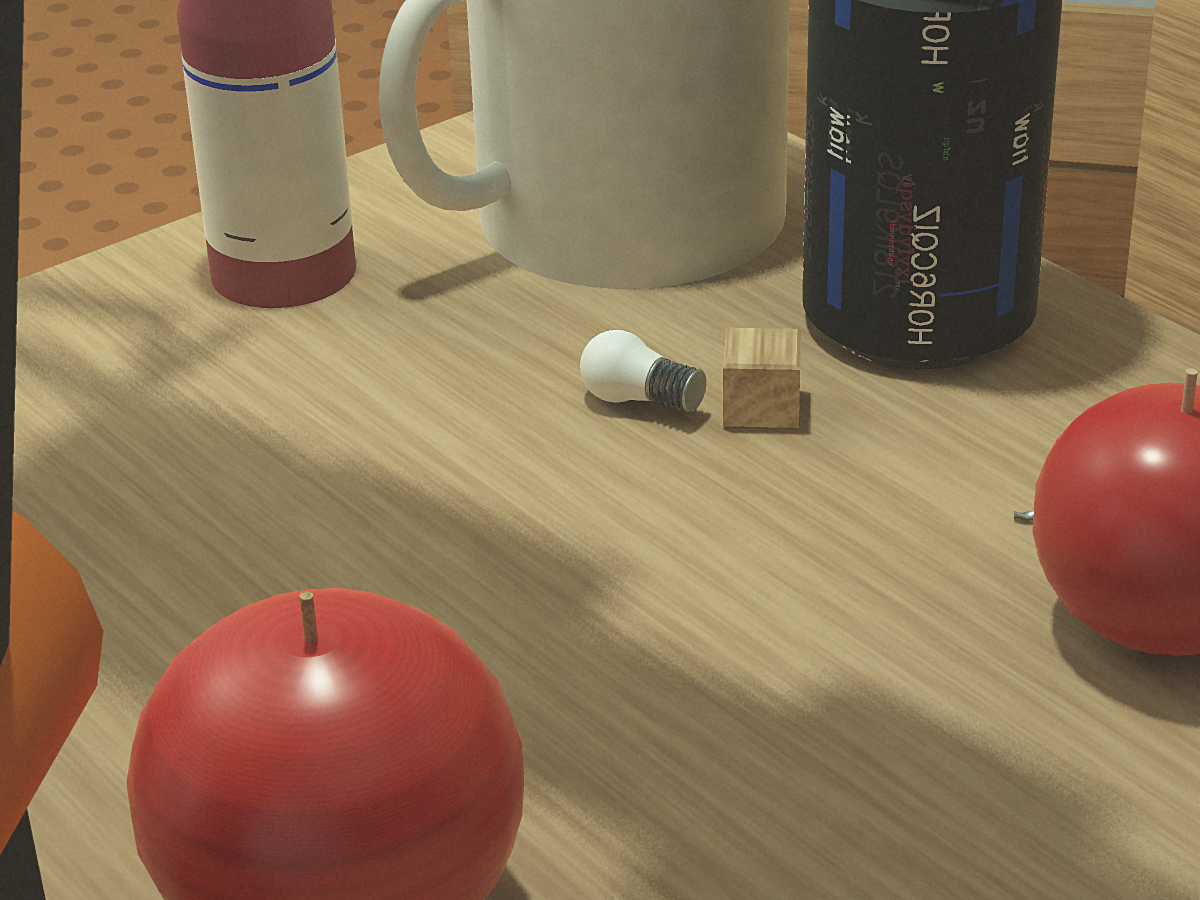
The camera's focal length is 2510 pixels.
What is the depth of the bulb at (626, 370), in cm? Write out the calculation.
Actual size ≈ 3.4 cm
Opposite edges: (584, 350), (697, 406)
Size in pixels = √((697 - 584)² + (406 - 350)²) = 126 px
Distance from the camera = focal length · actual size / size in pixels = 2510 · 3.4 / 126 = 67.7 cm
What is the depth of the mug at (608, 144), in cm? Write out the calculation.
Actual size ≈ 11.8 cm
Opposite edges: (386, 144), (786, 144)
Size in pixels = 786 - 386 = 400 px
Distance from the camera = focal length · actual size / size in pixels = 2510 · 11.8 / 400 = 74.0 cm
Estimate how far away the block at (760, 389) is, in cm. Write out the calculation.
Actual size ≈ 2.6 cm
Opposite edges: (760, 427), (762, 328)
Size in pixels = √((762 - 760)² + (427 - 328)²) = 99 px
Distance from the camera = focal length · actual size / size in pixels = 2510 · 2.6 / 99 = 65.9 cm
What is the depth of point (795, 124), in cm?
163.6
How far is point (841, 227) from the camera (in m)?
0.657
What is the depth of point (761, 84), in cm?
70.0
